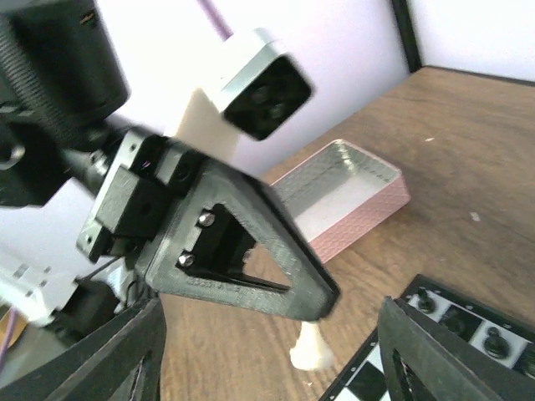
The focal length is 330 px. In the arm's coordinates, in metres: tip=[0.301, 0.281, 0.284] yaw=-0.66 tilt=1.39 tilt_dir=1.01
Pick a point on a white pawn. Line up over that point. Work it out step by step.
White pawn: pixel (311, 354)
Where the gripper would land: below the picture
Offset right in the picture ≈ -0.006 m
Offset up in the picture ≈ 0.013 m
Picture right, in the arm's axes = (cos(yaw), sin(yaw)) = (cos(-0.66), sin(-0.66)) = (0.790, -0.613)
Picture up, in the arm's axes = (-sin(yaw), cos(yaw)) = (0.613, 0.790)
Move = offset right · picture right + offset up · picture up = -0.006 · (0.790, -0.613) + 0.013 · (0.613, 0.790) = (0.003, 0.014) m
New position = tip + move = (0.301, 0.281) + (0.003, 0.014) = (0.304, 0.295) m
Length of the move = √(0.003² + 0.014²) = 0.014 m
Lined up before the move (within 0.02 m)? 0.014 < 0.02, so yes
